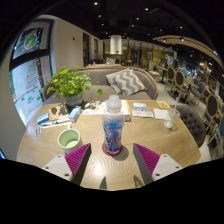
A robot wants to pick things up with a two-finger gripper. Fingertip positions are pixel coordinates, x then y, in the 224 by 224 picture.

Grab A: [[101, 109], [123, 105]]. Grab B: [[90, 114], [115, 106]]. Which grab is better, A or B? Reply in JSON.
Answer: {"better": "A", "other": "finger_hits_object"}

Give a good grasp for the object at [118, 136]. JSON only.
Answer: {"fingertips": [[98, 111], [129, 107]]}

